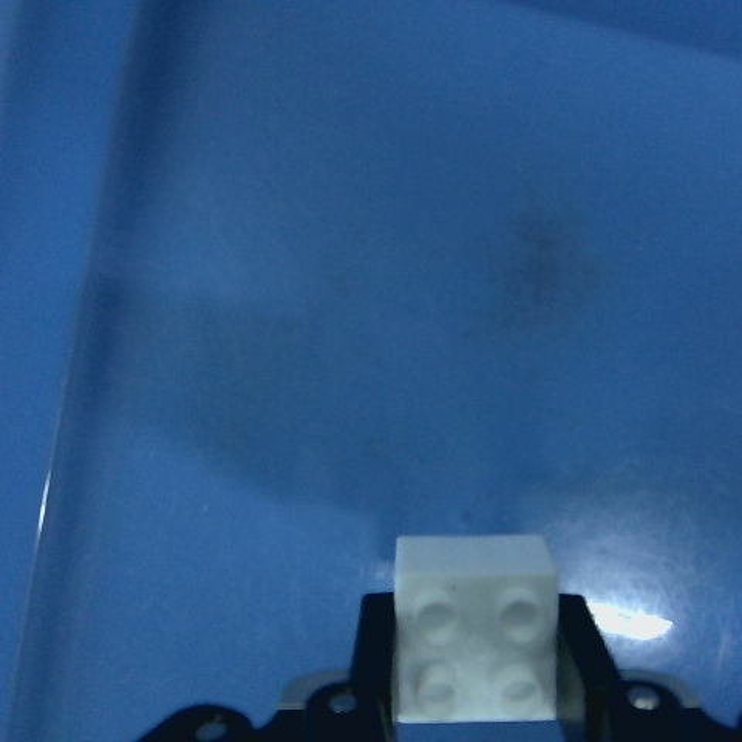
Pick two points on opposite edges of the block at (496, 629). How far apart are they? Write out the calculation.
Actual size ≈ 3.0 cm
Opposite edges: (398, 629), (555, 629)
Apparent size = 555 - 398 = 157 px
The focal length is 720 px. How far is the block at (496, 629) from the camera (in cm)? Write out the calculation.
Distance = focal length · actual size / apparent size = 720 · 3.0 / 157 = 13.8 cm
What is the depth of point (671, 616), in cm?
19.0
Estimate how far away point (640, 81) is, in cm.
17.7
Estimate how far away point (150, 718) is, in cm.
19.7
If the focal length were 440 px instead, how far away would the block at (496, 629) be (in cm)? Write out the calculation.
Distance = focal length · actual size / apparent size = 440 · 3.0 / 157 = 8.4 cm
